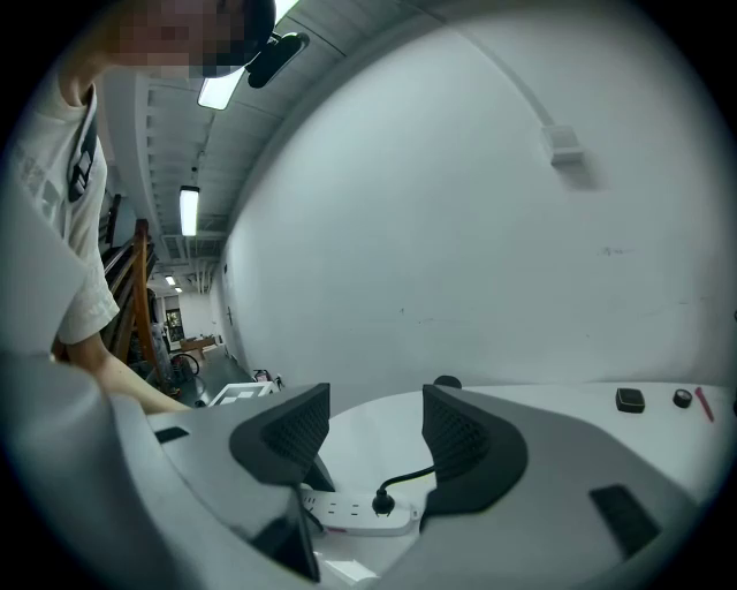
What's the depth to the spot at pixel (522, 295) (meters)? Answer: 0.342 meters
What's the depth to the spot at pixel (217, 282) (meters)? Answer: 3.020 meters
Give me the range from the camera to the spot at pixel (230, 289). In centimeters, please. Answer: 215.0 centimeters
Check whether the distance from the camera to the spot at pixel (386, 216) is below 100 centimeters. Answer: Yep
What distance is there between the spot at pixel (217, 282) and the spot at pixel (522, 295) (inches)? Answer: 179.4 inches
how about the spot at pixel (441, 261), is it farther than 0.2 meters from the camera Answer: Yep
